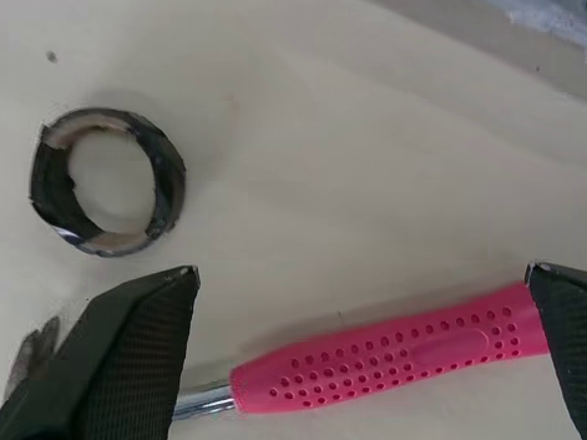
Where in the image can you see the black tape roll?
(109, 182)

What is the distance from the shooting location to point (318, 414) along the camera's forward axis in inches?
6.92

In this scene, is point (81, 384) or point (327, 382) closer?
point (81, 384)

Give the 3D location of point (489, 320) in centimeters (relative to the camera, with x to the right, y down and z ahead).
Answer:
(6.1, 3.2, 14.8)

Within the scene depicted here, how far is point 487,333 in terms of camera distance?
0.484 feet

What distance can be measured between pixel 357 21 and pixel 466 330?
0.10 meters

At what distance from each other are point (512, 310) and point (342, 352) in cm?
5.5

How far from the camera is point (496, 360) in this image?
151 millimetres

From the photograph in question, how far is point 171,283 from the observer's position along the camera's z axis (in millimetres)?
89

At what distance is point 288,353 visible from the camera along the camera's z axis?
0.530 feet

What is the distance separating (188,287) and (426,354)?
87 millimetres

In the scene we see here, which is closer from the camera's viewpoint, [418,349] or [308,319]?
[418,349]

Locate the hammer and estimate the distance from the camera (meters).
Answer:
(391, 347), 0.153 meters

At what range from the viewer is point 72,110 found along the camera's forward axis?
16.0cm

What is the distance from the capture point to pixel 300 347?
0.530 ft

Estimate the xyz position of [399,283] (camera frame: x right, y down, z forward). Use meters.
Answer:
(0.036, 0.022, 0.165)

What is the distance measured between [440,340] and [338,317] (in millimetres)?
37

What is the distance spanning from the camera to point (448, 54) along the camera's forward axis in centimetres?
14.4

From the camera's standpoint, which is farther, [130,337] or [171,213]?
[171,213]
